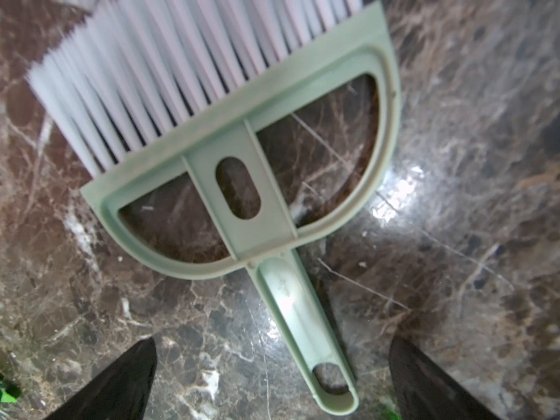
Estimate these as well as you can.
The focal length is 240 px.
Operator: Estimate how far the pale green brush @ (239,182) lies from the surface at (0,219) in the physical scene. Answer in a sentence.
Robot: distance from the surface at (0,219) to the pale green brush @ (239,182) is roughly 4.6 in
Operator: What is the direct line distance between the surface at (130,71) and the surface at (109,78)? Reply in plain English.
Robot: Straight-line distance, the surface at (130,71) to the surface at (109,78): 0.3 in.
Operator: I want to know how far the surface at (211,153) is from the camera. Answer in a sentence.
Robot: The z-distance from the camera to the surface at (211,153) is 3.2 in.
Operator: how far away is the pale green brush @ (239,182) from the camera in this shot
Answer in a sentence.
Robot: Measured from the camera, the pale green brush @ (239,182) is 3.3 in away.
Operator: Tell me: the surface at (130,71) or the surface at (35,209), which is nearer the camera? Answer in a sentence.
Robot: Measured from the camera, the closer of the surface at (130,71) and the surface at (35,209) is the surface at (130,71).
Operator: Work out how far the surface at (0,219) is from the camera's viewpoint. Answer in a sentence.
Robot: Seen from the camera, the surface at (0,219) lies at a depth of 4.1 in.
